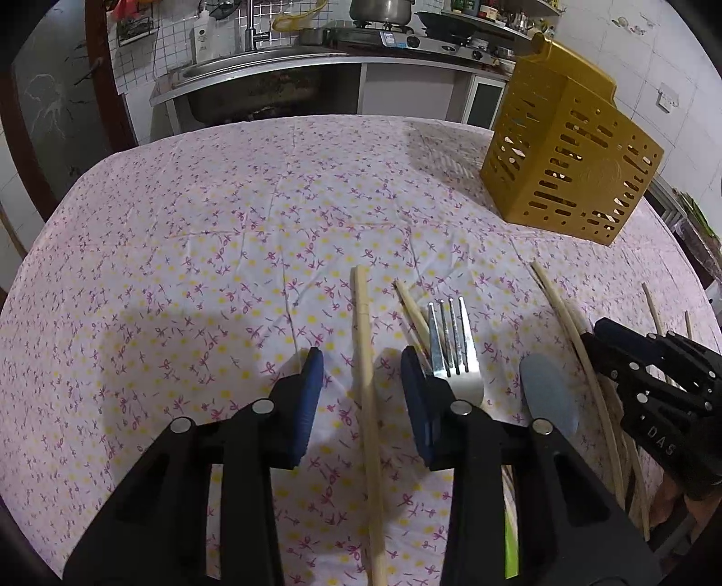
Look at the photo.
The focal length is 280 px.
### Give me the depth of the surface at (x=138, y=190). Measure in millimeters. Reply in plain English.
The camera sees the surface at (x=138, y=190) at a depth of 189 millimeters.

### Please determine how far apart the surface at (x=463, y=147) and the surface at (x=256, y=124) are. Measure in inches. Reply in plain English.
The segment joining the surface at (x=463, y=147) and the surface at (x=256, y=124) has a length of 9.4 inches.

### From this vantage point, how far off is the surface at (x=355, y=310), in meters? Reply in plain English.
The surface at (x=355, y=310) sits 0.138 meters from the camera.

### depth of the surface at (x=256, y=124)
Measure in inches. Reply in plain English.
From where the picture was taken, the surface at (x=256, y=124) is about 10.6 inches away.

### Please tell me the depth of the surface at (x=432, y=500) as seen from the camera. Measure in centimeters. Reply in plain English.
The surface at (x=432, y=500) sits 8.9 centimeters from the camera.

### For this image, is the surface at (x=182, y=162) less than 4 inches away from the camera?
no

